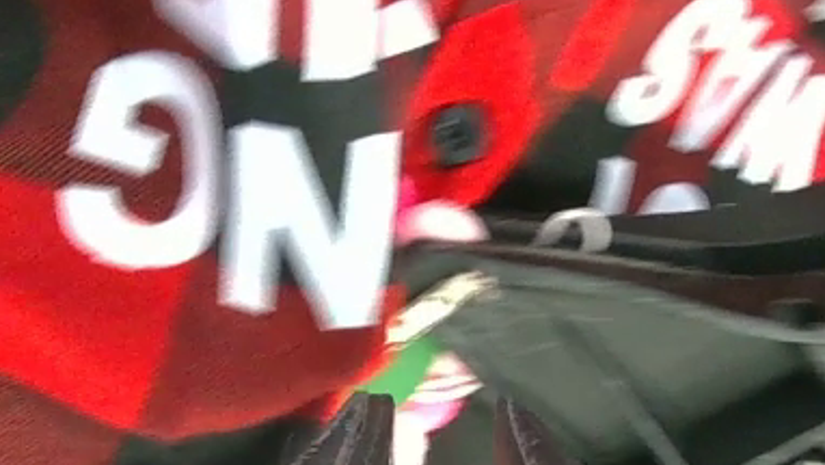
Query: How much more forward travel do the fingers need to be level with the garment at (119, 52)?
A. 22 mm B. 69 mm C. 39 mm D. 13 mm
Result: C
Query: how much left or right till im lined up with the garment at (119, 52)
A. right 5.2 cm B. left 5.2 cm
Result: B
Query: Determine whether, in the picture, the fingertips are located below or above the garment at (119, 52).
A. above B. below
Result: B
